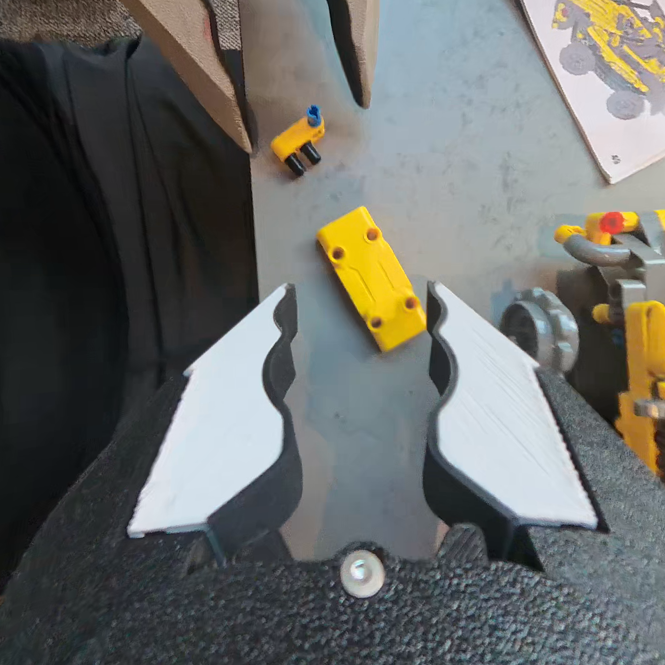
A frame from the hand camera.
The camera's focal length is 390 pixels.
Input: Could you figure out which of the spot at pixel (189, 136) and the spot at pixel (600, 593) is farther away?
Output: The spot at pixel (189, 136).
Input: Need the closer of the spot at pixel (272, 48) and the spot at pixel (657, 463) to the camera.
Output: The spot at pixel (657, 463).
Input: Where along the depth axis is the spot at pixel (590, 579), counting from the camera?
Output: 2.1 inches.
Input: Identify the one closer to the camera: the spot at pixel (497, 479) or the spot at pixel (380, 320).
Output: The spot at pixel (497, 479).
